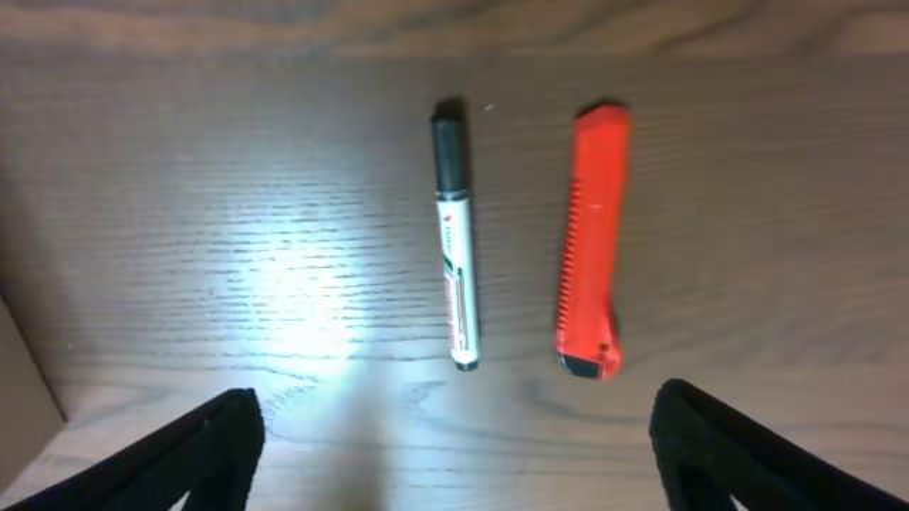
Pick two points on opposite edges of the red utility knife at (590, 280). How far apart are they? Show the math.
Physical size ≈ 14.5 cm
Opposite edges: (587, 376), (597, 105)
Size in pixels = √((597 - 587)² + (376 - 105)²) = 271 px
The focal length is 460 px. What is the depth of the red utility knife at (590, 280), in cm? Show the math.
Distance from the camera = focal length · physical size / size in pixels = 460 · 14.5 / 271 = 24.6 cm
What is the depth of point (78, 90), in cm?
20.2
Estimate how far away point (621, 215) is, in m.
0.238
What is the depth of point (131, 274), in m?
0.240
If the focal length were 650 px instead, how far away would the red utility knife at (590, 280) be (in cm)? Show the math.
Distance from the camera = focal length · physical size / size in pixels = 650 · 14.5 / 271 = 34.8 cm
